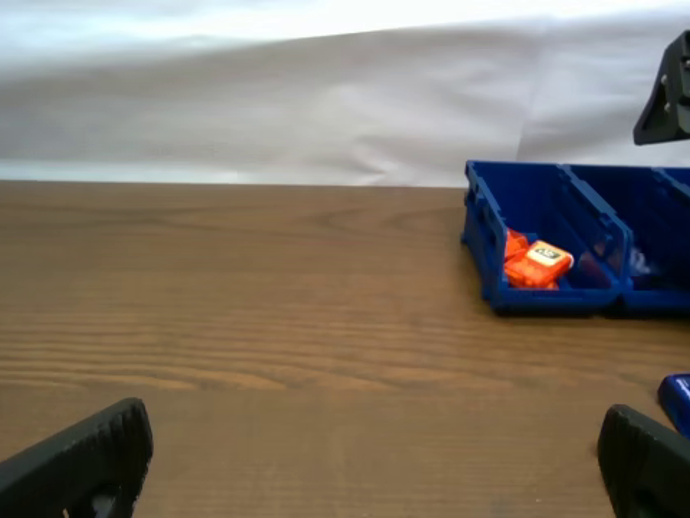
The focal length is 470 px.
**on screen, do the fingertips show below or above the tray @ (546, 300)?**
Below.

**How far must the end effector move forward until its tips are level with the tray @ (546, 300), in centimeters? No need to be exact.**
26cm.

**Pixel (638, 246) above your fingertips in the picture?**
Yes.

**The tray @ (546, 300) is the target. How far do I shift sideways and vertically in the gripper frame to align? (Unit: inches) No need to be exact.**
Right 5in, down 5in.

